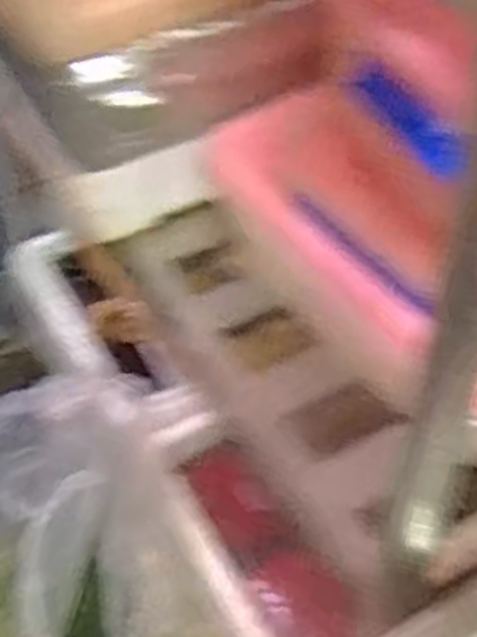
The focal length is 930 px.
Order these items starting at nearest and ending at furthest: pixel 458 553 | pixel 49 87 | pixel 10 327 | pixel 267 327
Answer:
pixel 458 553, pixel 49 87, pixel 267 327, pixel 10 327

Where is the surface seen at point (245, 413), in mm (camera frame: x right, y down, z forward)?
(6, 92, 911)

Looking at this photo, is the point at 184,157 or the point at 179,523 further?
the point at 179,523

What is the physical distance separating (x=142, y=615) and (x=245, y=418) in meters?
0.29

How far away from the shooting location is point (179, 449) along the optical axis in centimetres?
115.4

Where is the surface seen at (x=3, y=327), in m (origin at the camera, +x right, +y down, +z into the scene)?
(-0.426, 0.016, 1.666)

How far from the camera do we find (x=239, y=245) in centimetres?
91.1

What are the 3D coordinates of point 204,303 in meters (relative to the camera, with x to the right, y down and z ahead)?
(-0.034, -0.015, 0.934)

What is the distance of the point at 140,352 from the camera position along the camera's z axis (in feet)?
4.18

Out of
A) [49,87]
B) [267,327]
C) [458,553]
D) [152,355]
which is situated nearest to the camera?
[458,553]

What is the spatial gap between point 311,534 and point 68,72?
17.89 inches

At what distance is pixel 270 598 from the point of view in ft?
3.55

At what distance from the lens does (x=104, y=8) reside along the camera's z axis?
2.383 feet

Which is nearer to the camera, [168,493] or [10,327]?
[168,493]

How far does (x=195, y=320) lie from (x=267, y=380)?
98 mm

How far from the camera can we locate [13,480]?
3.847ft

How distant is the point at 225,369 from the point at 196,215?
0.535 ft

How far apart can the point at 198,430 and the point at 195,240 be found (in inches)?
11.59

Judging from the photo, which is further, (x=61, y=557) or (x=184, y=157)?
(x=61, y=557)

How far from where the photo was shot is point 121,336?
122.9cm

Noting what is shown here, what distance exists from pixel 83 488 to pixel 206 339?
0.931ft

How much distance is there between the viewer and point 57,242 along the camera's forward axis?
4.408 ft

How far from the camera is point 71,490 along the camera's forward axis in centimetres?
109.4
